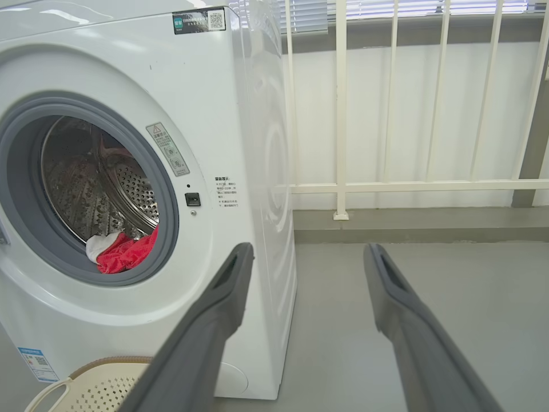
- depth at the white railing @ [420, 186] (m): 1.29
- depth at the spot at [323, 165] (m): 1.42
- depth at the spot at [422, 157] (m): 1.32
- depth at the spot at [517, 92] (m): 1.15
